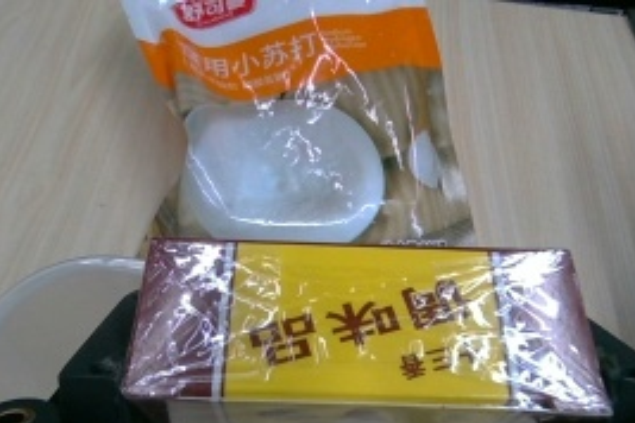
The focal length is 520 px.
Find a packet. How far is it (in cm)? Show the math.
Position in the image: (357, 371)
Endpoints: (127, 371), (600, 383)
Size in the image = √((600 - 127)² + (383 - 371)²) = 473 px
True size ≈ 6.1 cm
Depth = focal length × true size / size in the image = 520 × 6.1 / 473 = 6.7 cm
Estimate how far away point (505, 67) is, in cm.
30.8
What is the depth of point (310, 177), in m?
0.222
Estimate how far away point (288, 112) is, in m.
0.237
